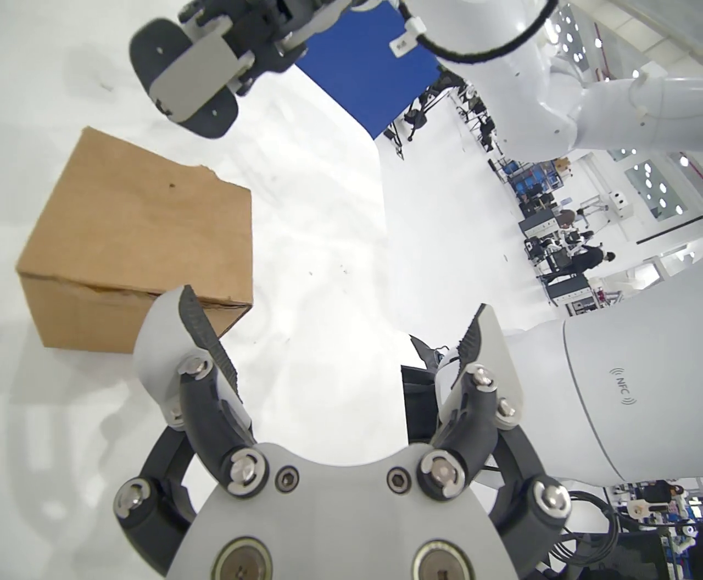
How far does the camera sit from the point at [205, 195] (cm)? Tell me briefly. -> 13.4 cm.
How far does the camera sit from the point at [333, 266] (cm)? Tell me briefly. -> 31.4 cm.
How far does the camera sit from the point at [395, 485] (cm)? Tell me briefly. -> 5.7 cm.
